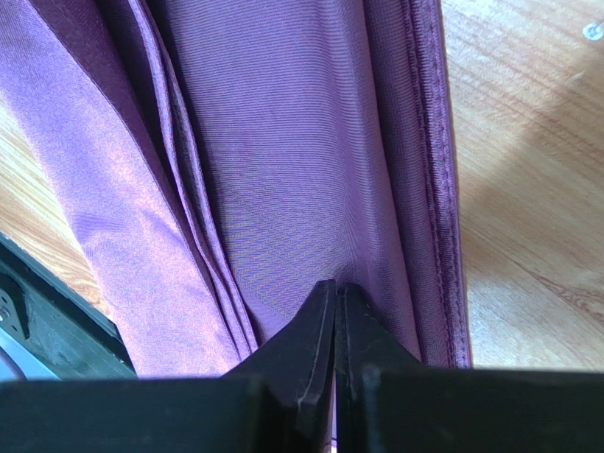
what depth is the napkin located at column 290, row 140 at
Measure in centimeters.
~13.0 cm
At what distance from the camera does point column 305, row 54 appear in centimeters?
~11.3 cm
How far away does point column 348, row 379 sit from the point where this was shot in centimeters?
~7.5 cm
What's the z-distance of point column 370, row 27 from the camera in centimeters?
~10.1 cm
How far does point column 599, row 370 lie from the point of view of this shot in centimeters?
~11.5 cm
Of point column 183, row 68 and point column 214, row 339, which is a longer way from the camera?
Point column 214, row 339
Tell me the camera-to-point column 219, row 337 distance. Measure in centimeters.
~20.0 cm
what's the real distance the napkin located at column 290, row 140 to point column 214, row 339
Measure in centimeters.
~10.7 cm
